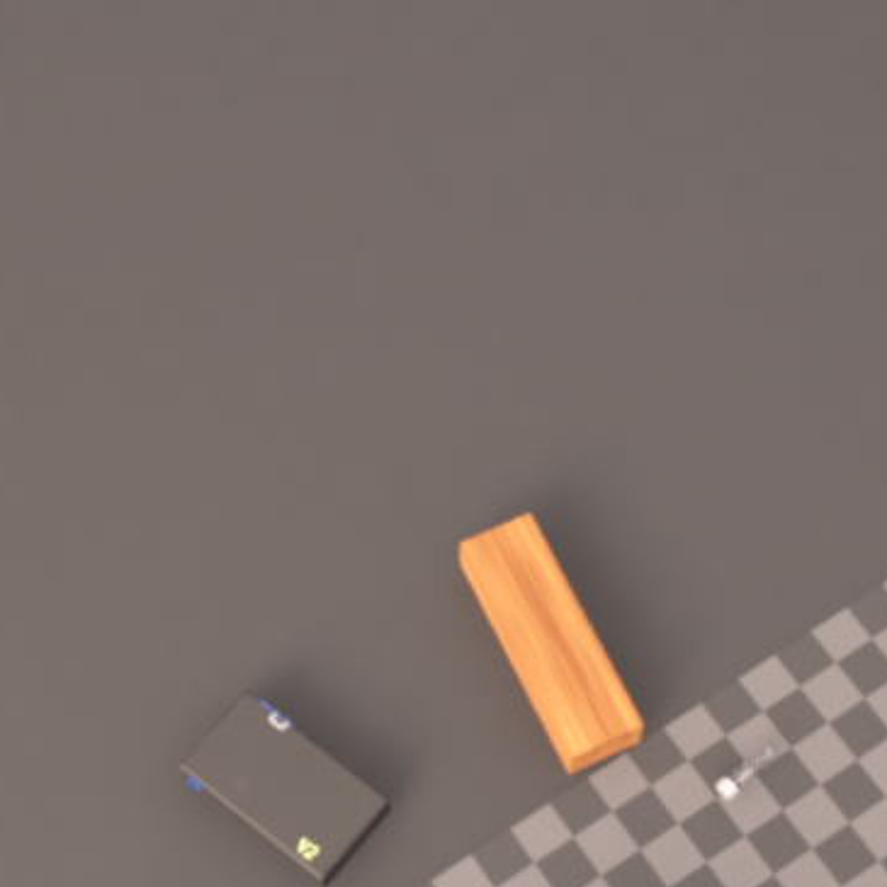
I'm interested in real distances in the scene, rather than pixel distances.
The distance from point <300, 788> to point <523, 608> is 3.2 inches.
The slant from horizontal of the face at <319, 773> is 0 degrees.
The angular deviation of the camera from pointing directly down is 27 degrees.
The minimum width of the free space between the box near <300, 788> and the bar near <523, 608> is 2.0 inches.
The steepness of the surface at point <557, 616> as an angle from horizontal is 0 degrees.
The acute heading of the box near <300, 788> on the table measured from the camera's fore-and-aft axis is 49 degrees.
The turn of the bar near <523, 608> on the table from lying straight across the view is 65 degrees.
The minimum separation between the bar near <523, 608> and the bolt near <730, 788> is 1.0 inches.
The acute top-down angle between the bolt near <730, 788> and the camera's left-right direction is 42 degrees.
